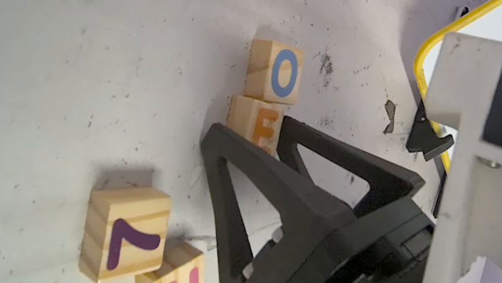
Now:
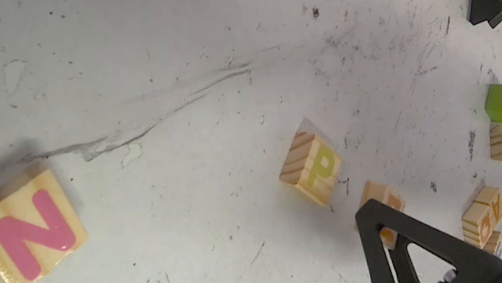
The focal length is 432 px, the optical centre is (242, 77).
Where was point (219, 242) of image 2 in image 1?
out of view
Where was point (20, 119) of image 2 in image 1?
[187, 207]
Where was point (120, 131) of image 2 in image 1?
hidden
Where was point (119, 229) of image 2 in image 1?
out of view
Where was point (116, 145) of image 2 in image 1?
hidden
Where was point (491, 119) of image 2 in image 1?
out of view
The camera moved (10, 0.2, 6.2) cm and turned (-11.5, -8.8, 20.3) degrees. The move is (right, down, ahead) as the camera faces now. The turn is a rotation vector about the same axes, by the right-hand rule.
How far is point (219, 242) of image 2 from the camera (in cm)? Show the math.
Same point in image 1: out of view, so can't triangulate
Depth by eye ≈ 21.7 cm
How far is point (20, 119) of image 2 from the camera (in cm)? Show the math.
Same point in image 1: (187, 207)
Lens distortion: small, but non-square pixels can throw off triangulation
Depth by eye ≈ 15.6 cm
